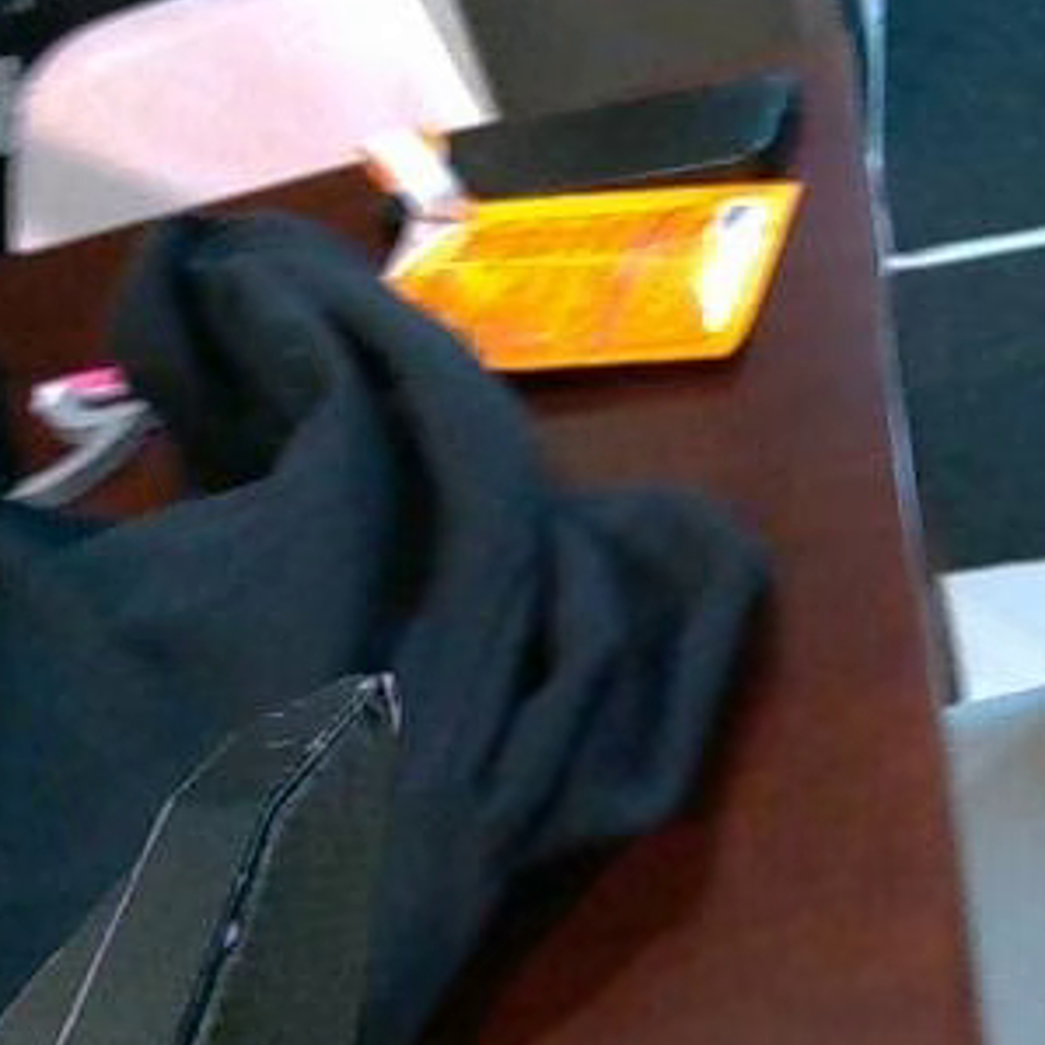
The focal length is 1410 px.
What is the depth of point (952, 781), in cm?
28.3
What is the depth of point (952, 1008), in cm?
24.3
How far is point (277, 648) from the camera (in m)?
0.265
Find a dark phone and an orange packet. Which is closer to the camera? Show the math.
Dark phone: at (634, 134), depth ≈ 58.0 cm
Orange packet: at (595, 270), depth ≈ 49.3 cm
Comparison: 49.3 < 58.0
Answer: orange packet
